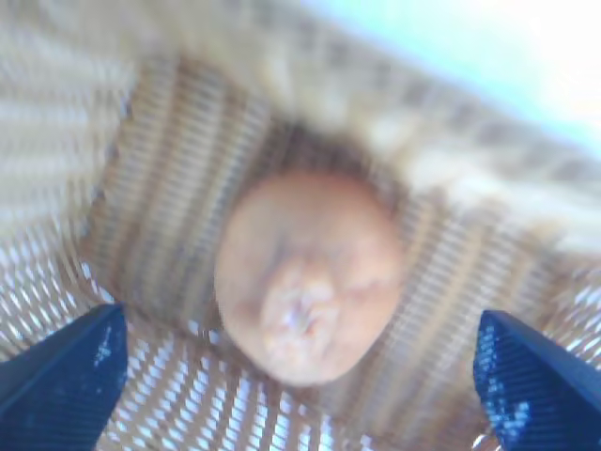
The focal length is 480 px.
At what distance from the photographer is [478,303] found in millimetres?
237

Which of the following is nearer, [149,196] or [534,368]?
[534,368]

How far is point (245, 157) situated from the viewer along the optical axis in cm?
23.3

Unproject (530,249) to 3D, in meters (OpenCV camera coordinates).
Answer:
(0.107, 0.016, 0.230)

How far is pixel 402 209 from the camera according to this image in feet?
0.754

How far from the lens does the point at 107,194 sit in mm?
242

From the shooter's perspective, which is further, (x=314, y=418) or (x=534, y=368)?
(x=314, y=418)

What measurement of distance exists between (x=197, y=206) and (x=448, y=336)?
0.462 feet

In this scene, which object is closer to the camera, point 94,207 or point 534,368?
point 534,368

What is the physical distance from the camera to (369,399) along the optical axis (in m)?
0.246

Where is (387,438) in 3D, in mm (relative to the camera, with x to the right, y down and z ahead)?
(43, 114, 247)

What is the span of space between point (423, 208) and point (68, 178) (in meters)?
0.166

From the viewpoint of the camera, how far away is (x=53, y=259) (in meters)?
0.238

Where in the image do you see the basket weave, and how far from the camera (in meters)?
[168,161], 0.237 meters

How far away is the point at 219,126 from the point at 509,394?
172 mm

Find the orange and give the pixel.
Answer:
(311, 272)

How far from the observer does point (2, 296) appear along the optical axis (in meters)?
0.217

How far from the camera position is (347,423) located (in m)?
0.248

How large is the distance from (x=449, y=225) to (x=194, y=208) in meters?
0.125
